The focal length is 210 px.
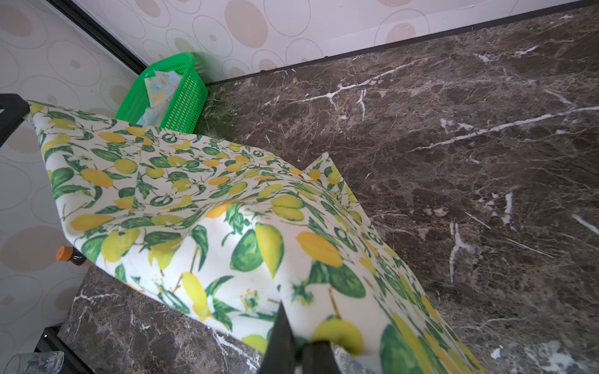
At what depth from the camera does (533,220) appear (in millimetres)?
245

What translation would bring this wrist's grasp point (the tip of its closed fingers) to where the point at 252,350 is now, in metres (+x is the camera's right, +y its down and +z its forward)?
(-0.071, 0.185, 0.225)

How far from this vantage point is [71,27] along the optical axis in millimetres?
557

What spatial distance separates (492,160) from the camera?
11.09 inches

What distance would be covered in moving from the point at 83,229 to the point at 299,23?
0.518 meters

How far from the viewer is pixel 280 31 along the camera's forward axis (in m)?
0.494

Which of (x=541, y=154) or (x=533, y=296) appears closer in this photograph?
(x=533, y=296)

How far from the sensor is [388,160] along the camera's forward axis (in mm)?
339

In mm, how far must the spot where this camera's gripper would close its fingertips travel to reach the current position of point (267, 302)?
18

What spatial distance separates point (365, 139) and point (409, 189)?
110 mm

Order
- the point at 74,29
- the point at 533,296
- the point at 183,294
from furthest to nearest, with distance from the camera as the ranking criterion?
the point at 74,29 → the point at 533,296 → the point at 183,294

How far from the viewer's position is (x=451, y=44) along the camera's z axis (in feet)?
1.210

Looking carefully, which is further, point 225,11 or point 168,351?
point 225,11

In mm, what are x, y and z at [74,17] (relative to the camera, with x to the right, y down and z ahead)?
(-585, -408, 544)

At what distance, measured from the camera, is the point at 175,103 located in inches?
20.35

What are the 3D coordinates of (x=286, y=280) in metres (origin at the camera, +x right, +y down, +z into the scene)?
(-0.005, 0.034, 0.080)

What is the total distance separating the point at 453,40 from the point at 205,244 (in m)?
0.495

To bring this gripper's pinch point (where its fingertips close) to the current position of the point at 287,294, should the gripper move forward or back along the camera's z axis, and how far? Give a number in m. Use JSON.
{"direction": "back", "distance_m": 0.017}

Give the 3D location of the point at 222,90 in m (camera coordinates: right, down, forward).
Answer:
(-0.223, -0.259, 0.612)

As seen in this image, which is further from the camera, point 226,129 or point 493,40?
point 226,129

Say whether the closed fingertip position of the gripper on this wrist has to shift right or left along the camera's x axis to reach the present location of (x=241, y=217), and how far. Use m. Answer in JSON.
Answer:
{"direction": "left", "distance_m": 0.026}

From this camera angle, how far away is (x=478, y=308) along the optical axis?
23.7cm

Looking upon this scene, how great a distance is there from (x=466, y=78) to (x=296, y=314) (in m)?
0.428

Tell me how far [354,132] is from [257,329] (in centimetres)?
35.4

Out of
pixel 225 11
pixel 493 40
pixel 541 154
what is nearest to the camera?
pixel 541 154

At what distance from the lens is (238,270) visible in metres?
0.089
